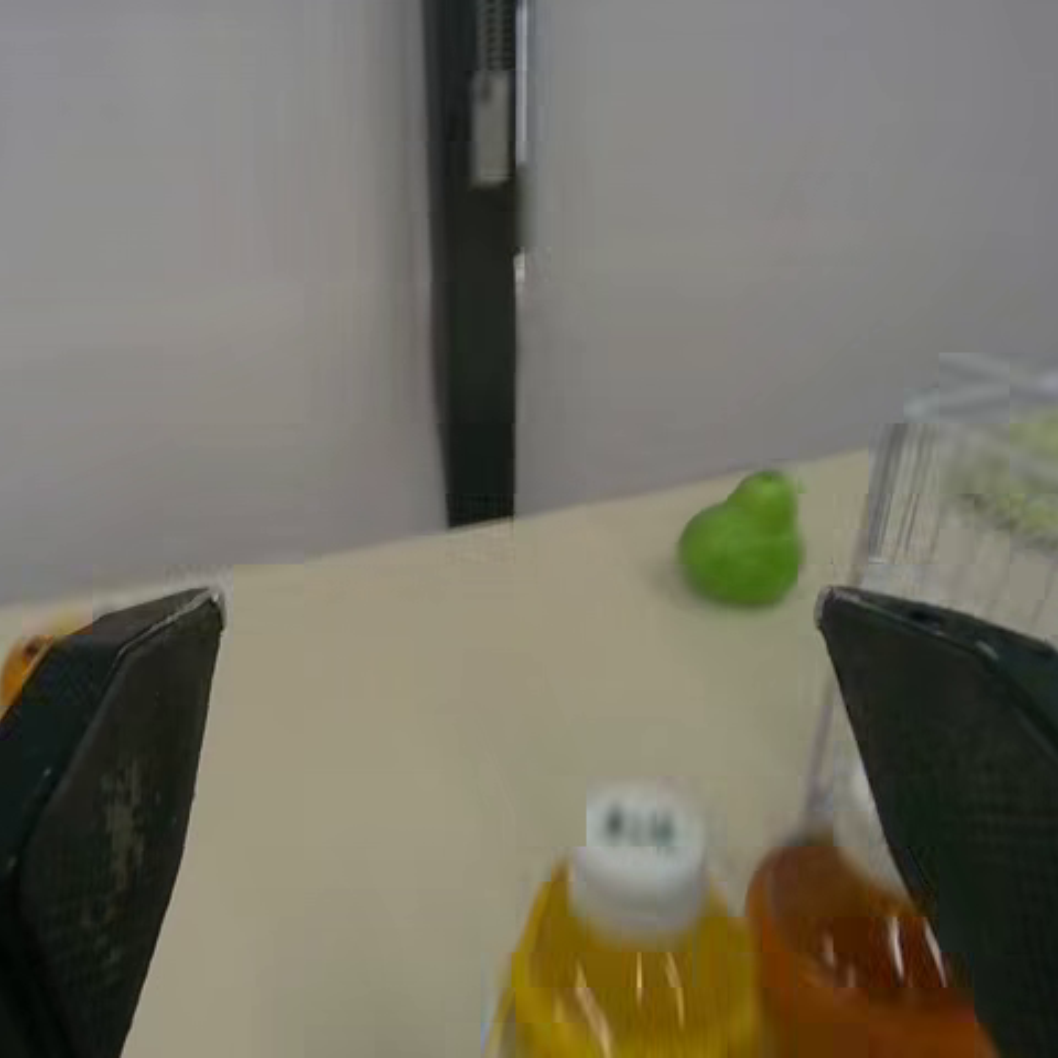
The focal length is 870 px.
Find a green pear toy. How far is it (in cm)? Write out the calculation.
Position in the image: (741, 549)
Edge pixels: (678, 548), (799, 533)
Apparent size = sqrt((799 - 678)^2 + (548 - 533)^2) = 122 px
True size ≈ 7.2 cm
Depth = focal length * true size / apparent size = 870 * 7.2 / 122 = 51.3 cm
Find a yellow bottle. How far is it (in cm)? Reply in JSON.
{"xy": [633, 964], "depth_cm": 18.7}
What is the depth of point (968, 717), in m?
0.07
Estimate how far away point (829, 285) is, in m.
0.83
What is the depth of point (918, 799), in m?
0.08
